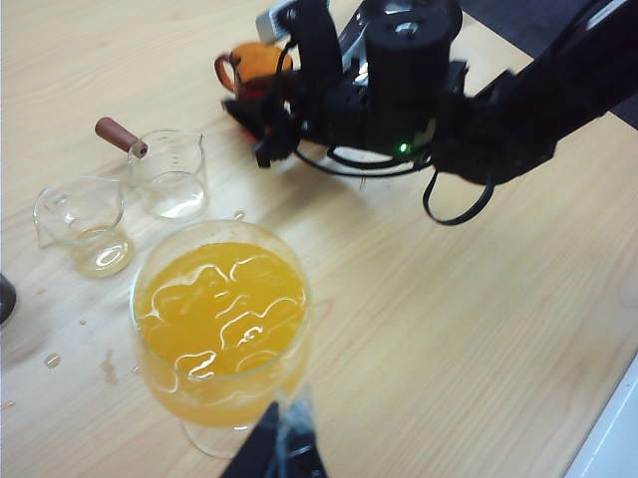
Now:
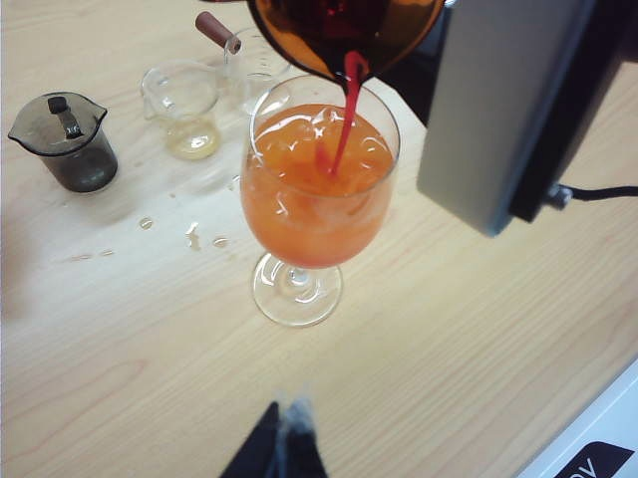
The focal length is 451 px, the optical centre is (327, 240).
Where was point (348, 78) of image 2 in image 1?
moved
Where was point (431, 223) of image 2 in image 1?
[371, 308]
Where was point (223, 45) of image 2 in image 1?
[127, 150]
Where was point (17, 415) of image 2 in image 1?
out of view
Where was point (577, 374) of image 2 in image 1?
[543, 453]
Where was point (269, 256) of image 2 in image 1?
hidden
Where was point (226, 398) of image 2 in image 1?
out of view
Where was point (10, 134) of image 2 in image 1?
out of view
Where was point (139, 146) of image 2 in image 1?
[40, 271]
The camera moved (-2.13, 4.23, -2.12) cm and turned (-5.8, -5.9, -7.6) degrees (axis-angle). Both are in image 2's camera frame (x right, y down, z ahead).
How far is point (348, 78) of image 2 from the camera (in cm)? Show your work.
Same point in image 1: it moved, so can't triangulate
Depth by eye ≈ 15.6 cm
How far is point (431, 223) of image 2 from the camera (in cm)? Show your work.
Same point in image 1: (371, 308)
Lens distortion: small
With the camera's turn undone = (371, 308) rotated by (5.8, 5.9, 7.6) degrees = (411, 271)
Disparity in y = 271 - 223 = 48 px
Pixels from centre = 271 - 240 = 31 px
Depth = (focal length · move down - pixels from centre · move ahead) / disparity = (451 · 4.23 - 31 · (-2.12)) / 48 = (1907.73 - (-65.72)) / 48 = 1973.45 / 48 = 41.1 cm
